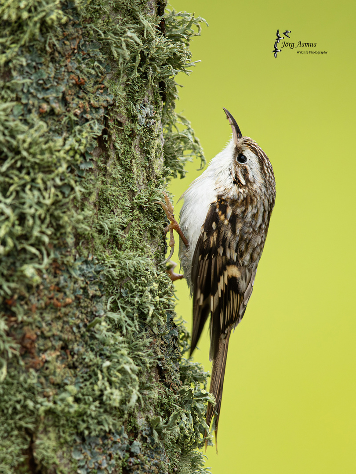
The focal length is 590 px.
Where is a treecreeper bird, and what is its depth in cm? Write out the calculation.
Position in the image: (224, 243)
Endpoints: (208, 424), (231, 116)
Apparent span = √((231 - 208)² + (424 - 116)²) = 309 px
Physical span ≈ 11.4 cm
Distance from the camera = focal length × physical span / apparent span = 590 × 11.4 / 309 = 21.8 cm
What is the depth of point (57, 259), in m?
0.14
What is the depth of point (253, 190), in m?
0.22
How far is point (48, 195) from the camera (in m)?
0.14
